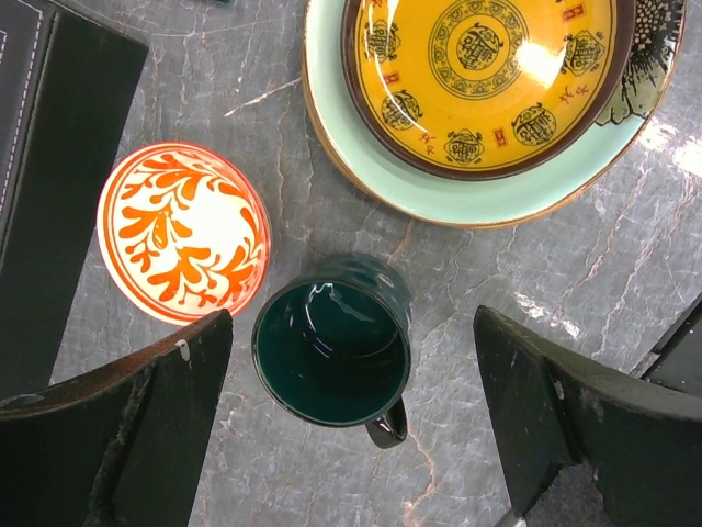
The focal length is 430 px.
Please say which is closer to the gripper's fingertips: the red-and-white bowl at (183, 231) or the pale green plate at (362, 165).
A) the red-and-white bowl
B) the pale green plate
B) the pale green plate

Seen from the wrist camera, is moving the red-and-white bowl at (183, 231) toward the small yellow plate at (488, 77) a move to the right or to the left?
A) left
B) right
B) right

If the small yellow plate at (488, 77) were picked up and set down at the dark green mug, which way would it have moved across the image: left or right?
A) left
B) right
A) left

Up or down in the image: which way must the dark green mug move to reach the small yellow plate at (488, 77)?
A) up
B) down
A) up

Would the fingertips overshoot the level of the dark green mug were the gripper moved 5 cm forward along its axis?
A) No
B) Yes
A) No

